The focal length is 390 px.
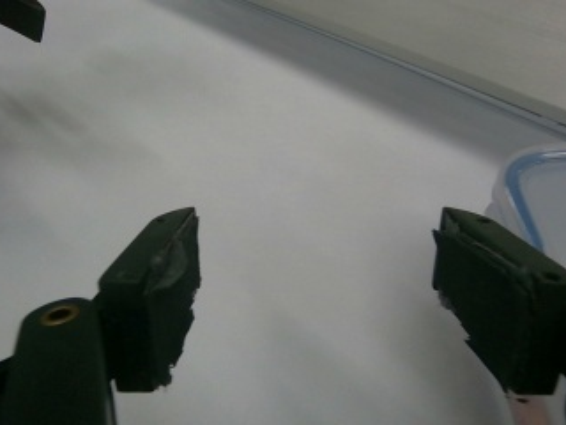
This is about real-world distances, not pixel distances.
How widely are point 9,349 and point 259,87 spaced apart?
224mm

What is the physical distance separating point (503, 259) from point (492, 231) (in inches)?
0.42

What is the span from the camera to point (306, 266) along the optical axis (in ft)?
0.668

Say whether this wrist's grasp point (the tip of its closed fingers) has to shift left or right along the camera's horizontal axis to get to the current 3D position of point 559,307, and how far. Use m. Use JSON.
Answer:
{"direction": "right", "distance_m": 0.039}

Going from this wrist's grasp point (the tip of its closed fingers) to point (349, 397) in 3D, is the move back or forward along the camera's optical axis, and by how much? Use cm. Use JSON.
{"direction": "forward", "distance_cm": 5.5}

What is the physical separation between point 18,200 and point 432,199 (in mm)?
262

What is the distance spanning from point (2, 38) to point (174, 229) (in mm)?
409

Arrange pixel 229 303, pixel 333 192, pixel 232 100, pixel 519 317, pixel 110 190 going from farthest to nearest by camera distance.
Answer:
pixel 232 100
pixel 110 190
pixel 333 192
pixel 229 303
pixel 519 317

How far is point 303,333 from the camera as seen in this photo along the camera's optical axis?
7.27 inches

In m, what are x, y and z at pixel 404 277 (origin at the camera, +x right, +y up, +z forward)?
(0.061, -0.032, 0.193)

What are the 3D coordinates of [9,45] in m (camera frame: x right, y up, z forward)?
(-0.257, 0.157, 0.359)

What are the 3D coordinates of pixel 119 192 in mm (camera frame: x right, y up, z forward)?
(-105, 13, 248)

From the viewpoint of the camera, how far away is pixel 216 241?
219mm

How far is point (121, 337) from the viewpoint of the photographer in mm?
70

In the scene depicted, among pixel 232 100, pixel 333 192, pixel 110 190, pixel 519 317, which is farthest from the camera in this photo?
pixel 232 100

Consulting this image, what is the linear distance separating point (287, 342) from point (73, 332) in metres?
0.133

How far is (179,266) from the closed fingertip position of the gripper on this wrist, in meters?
0.043

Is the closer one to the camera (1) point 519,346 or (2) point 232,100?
(1) point 519,346

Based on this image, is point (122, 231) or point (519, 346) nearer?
point (519, 346)

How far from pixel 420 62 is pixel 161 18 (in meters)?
0.240

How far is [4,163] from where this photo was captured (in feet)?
0.900

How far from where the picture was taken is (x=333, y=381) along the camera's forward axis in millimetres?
171

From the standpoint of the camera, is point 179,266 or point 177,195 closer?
point 179,266

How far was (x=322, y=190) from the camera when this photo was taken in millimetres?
229

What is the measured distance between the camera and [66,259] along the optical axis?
22.4cm

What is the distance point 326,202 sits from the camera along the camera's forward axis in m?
0.223

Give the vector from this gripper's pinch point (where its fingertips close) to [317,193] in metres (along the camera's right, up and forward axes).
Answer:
(0.011, 0.017, 0.116)
